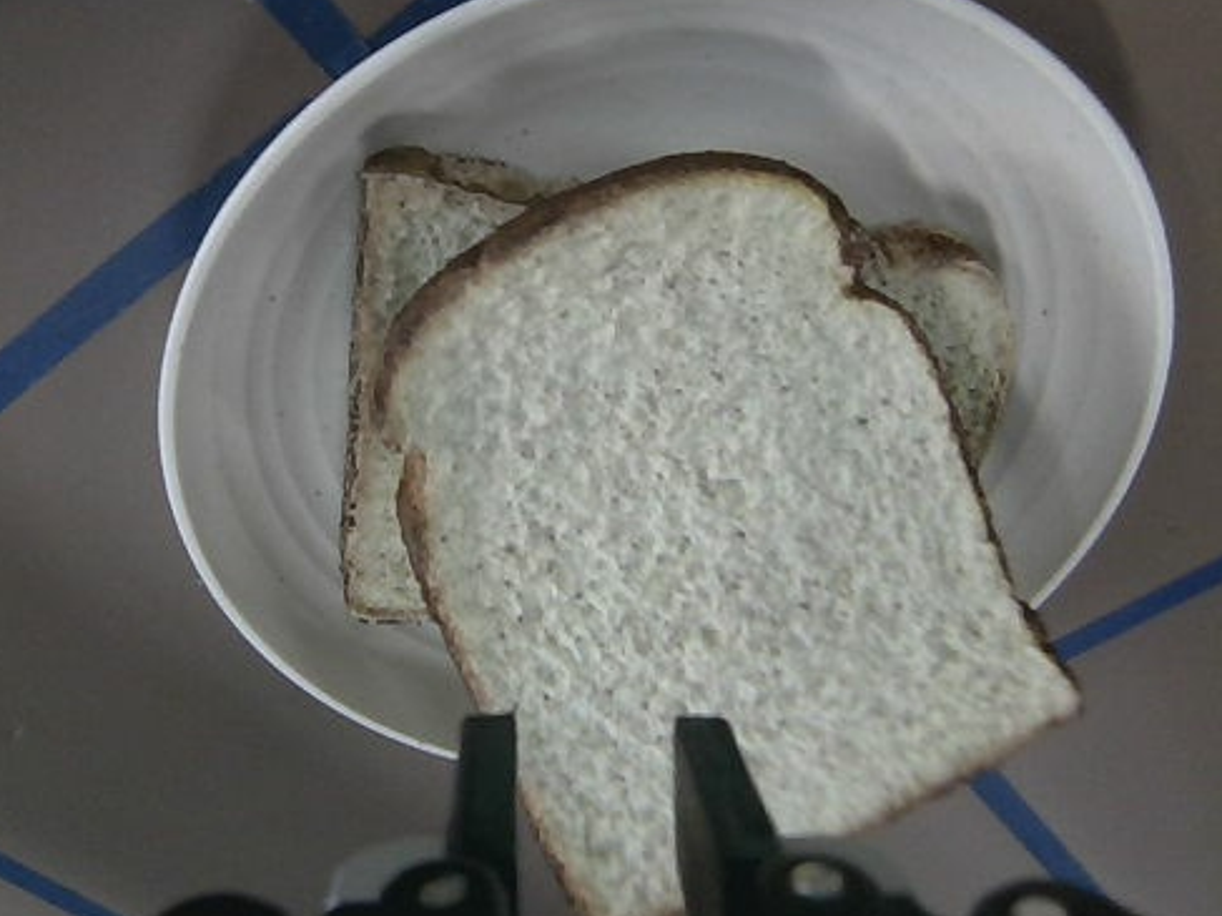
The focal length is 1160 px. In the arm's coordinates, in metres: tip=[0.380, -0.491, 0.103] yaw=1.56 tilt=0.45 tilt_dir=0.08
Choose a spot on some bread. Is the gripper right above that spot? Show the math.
Bread: at (691, 488)
Spot straight below the gripper: (564, 547)
Gap right in the picture ≈ 0.023 m
Gap up in the picture ≈ 0.009 m
Picture right, in the arm's axes = (cos(yaw), sin(yaw)) = (cos(1.56), sin(1.56)) = (0.011, 1.000)
Picture up, in the arm's axes = (-sin(yaw), cos(yaw)) = (-1.000, 0.011)
Move = gap right × picture right + gap up × picture up = 0.023 × (0.011, 1.000) + 0.009 × (-1.000, 0.011) = (-0.009, 0.023) m
Goal = tip + move = (0.380, -0.491) + (-0.009, 0.023) = (0.371, -0.468) m
Distance to move = √((-0.009)² + 0.023²) = 0.025 m
Lined up (within 0.02 m)? 0.025 ≥ 0.02, so no
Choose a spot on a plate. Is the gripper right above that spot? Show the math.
Plate: at (846, 69)
Spot straight below the gripper: (564, 547)
Gap right in the picture ≈ 0.051 m
Gap up in the picture ≈ 0.075 m
Picture right, in the arm's axes = (cos(yaw), sin(yaw)) = (cos(1.56), sin(1.56)) = (0.011, 1.000)
Picture up, in the arm's axes = (-sin(yaw), cos(yaw)) = (-1.000, 0.011)
Move = gap right × picture right + gap up × picture up = 0.051 × (0.011, 1.000) + 0.075 × (-1.000, 0.011) = (-0.074, 0.052) m
Goal = tip + move = (0.380, -0.491) + (-0.074, 0.052) = (0.306, -0.439) m
Distance to move = √((-0.074)² + 0.052²) = 0.090 m
Lined up (within 0.02 m)? 0.090 ≥ 0.02, so no
